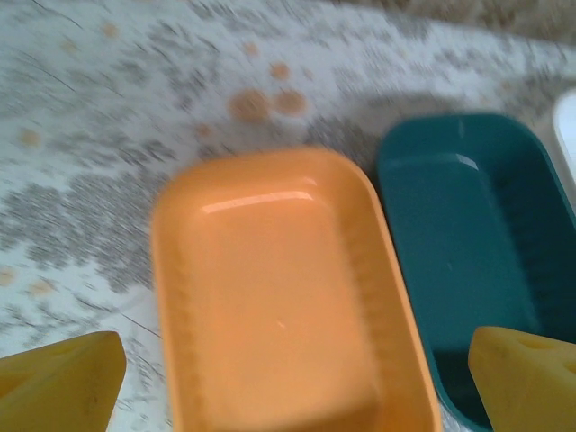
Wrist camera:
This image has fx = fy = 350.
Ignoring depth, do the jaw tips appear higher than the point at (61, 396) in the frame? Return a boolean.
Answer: True.
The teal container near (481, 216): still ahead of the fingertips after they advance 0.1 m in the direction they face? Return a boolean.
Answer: True
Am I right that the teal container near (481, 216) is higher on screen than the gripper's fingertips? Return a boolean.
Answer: True.
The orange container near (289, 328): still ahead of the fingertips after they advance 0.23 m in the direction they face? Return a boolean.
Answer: False
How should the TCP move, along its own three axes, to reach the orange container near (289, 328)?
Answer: Left: 4 mm / down: 134 mm / forward: 148 mm.
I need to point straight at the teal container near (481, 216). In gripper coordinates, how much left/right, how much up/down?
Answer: Right: 187 mm / down: 80 mm.
